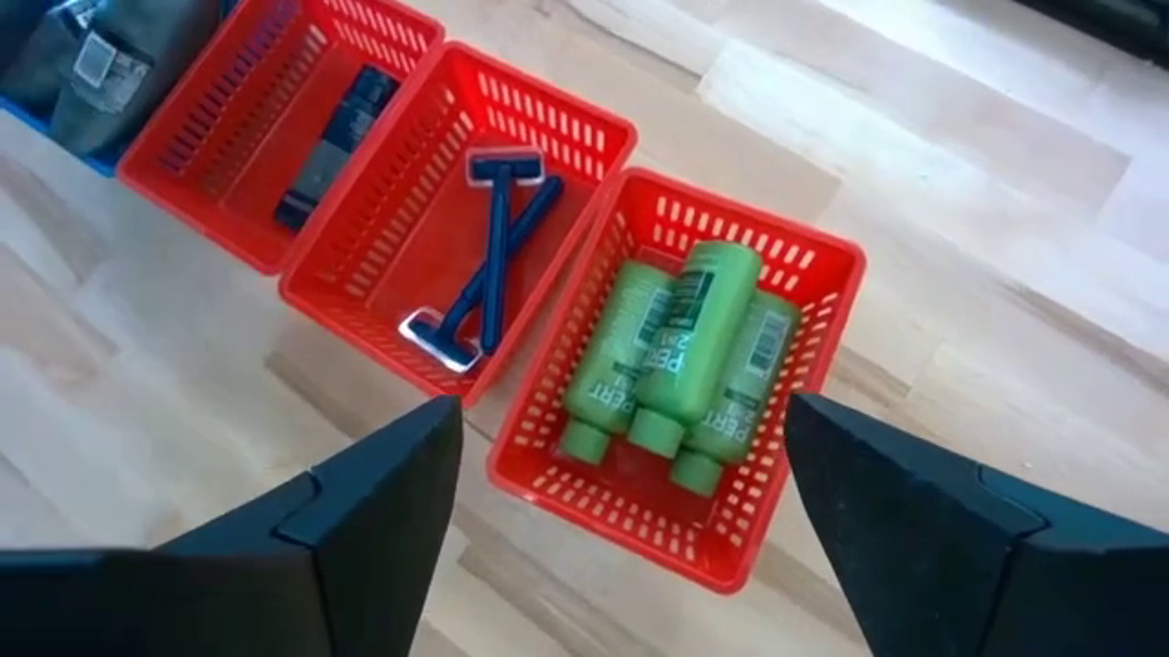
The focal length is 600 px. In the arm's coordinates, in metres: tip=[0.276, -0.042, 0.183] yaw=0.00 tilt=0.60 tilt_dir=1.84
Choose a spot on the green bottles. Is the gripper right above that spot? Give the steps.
Green bottles: pixel (680, 351)
Going straight down, the gripper lands at: (671, 449)
Gap right in the image ≈ 0.005 m
Gap up in the image ≈ 0.041 m
Image right, in the arm's axes = (cos(yaw), sin(yaw)) = (cos(0.00), sin(0.00)) = (1.000, 0.000)
Image up, in the arm's axes = (-sin(yaw), cos(yaw)) = (0.000, 1.000)
Move = gap right * image right + gap up * image up = 0.005 * (1.000, 0.000) + 0.041 * (0.000, 1.000) = (0.005, 0.041) m
Goal = tip + move = (0.276, -0.042) + (0.005, 0.041) = (0.281, -0.001) m
Distance to move = sqrt(0.005^2 + 0.041^2) = 0.041 m
Lined up (within 0.02 m)? 0.041 >= 0.02, so no
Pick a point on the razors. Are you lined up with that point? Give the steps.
Razors: pixel (497, 238)
Going straight down, the gripper lands at: (671, 449)
Gap right in the image ≈ -0.085 m
Gap up in the image ≈ 0.106 m
Image right, in the arm's axes = (cos(yaw), sin(yaw)) = (cos(0.00), sin(0.00)) = (1.000, 0.000)
Image up, in the arm's axes = (-sin(yaw), cos(yaw)) = (0.000, 1.000)
Move = gap right * image right + gap up * image up = -0.085 * (1.000, 0.000) + 0.106 * (0.000, 1.000) = (-0.085, 0.106) m
Goal = tip + move = (0.276, -0.042) + (-0.085, 0.106) = (0.191, 0.064) m
Distance to move = sqrt((-0.085)^2 + 0.106^2) = 0.136 m
Lined up (within 0.02 m)? 0.136 >= 0.02, so no
